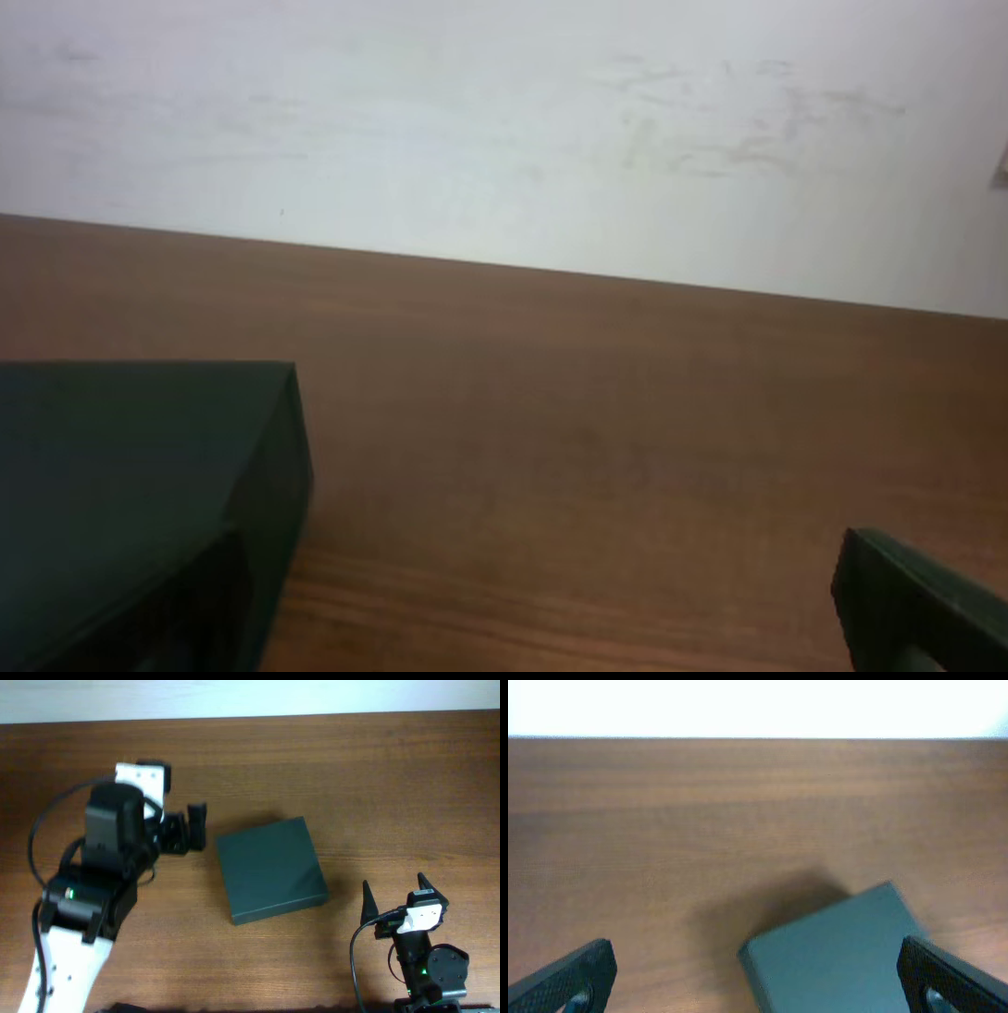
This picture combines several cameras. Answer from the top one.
Which direction and how far sideways to align the fingertips with the container seen at (102, 469)?
[A] 165 mm left [B] 165 mm right
A
What's the remaining forward stroke to the container seen at (102, 469)?
[A] 236 mm [B] 346 mm [C] 161 mm [D] 110 mm
D
